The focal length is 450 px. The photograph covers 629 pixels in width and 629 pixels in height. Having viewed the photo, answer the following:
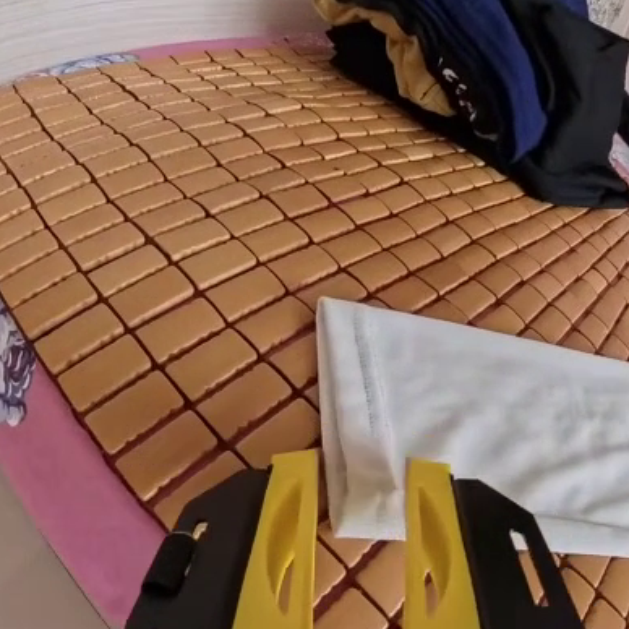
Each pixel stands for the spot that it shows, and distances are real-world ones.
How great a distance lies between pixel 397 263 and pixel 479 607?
0.827 ft

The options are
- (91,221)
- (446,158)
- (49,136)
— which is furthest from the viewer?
(446,158)

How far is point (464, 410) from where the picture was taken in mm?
226

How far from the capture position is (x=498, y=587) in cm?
6.8

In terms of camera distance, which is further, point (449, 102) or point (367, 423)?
point (449, 102)

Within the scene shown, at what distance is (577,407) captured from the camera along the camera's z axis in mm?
250

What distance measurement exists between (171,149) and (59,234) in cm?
11.5

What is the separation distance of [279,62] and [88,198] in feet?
1.123

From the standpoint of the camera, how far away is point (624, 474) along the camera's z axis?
0.224 meters

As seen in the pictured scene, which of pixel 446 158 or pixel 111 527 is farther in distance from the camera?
pixel 446 158

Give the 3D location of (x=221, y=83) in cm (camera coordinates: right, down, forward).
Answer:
(-9.4, -23.3, 43.5)

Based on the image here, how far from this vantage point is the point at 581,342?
0.306m

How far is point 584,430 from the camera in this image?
0.239m

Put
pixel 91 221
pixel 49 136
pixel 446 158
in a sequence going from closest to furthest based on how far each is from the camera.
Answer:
pixel 91 221
pixel 49 136
pixel 446 158

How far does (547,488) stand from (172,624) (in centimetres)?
20.9

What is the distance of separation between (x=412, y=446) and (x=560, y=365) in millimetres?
137

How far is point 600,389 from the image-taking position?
0.266 m

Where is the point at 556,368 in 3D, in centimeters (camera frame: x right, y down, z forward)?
(15.6, 2.8, 26.7)

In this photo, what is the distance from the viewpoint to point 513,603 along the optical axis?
64mm

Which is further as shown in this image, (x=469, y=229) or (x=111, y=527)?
(x=469, y=229)

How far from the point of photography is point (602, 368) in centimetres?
28.0

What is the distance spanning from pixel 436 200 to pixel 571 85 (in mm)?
210

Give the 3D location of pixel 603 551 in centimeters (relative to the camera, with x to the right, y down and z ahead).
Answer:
(15.6, 11.9, 18.7)
